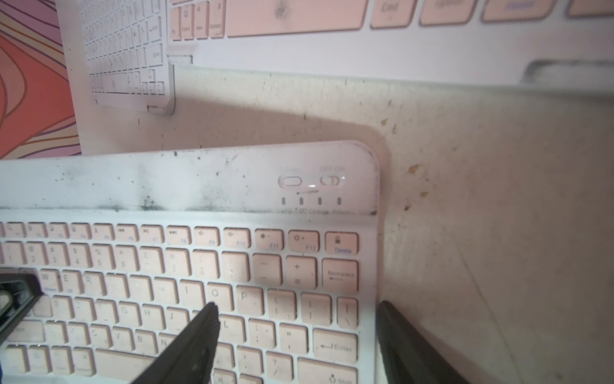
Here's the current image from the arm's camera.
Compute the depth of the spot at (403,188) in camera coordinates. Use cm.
8.5 cm

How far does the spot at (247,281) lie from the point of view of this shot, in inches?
4.5 in

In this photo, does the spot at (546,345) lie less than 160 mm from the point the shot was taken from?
yes

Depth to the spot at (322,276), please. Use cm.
10.5 cm

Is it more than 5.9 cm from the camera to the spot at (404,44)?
yes

